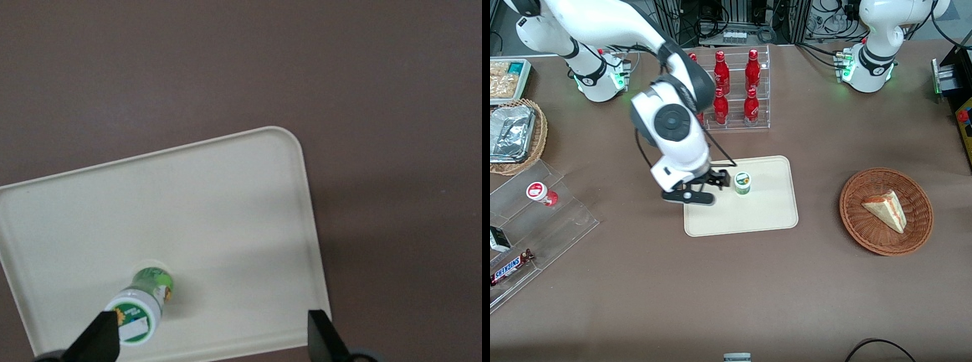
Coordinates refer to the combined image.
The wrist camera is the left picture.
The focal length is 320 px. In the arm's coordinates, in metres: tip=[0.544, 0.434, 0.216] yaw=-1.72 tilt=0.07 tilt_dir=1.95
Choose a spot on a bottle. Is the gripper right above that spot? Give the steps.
Bottle: at (140, 304)
Spot straight below the gripper: (238, 216)
Offset right in the picture ≈ -0.094 m
Offset up in the picture ≈ -0.073 m
Picture right, in the arm's axes = (cos(yaw), sin(yaw)) = (cos(-1.72), sin(-1.72)) = (-0.149, -0.989)
Picture up, in the arm's axes = (-sin(yaw), cos(yaw)) = (0.989, -0.149)
Move = offset right × picture right + offset up × picture up = -0.094 × (-0.149, -0.989) + (-0.073) × (0.989, -0.149) = (-0.058, 0.104) m
Target = tip + move = (0.544, 0.434) + (-0.058, 0.104) = (0.486, 0.538) m
Distance to move = √((-0.058)² + 0.104²) = 0.119 m
Lined up (within 0.02 m)? 0.119 ≥ 0.02, so no
